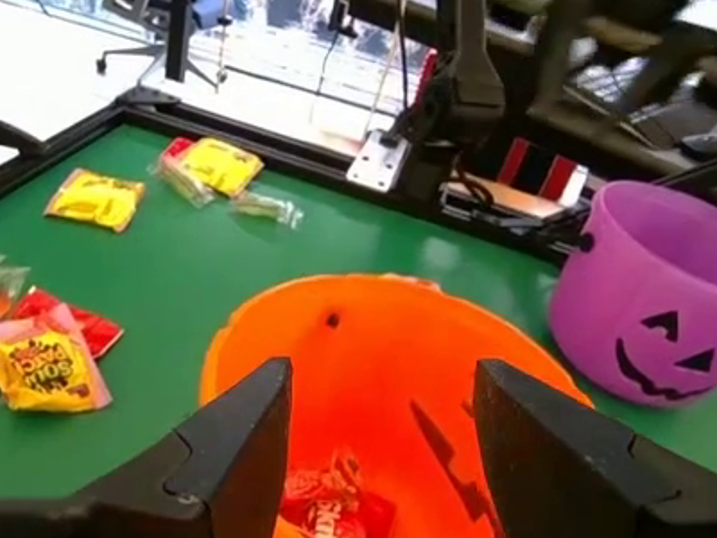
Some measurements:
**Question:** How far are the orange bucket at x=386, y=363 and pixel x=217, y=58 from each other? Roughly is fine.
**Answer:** 3201 millimeters

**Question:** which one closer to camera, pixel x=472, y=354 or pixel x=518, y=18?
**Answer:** pixel x=472, y=354

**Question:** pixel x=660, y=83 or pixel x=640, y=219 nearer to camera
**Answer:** pixel x=660, y=83

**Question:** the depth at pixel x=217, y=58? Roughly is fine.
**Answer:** 3183 millimeters

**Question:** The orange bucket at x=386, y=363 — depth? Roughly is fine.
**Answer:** 333 millimeters

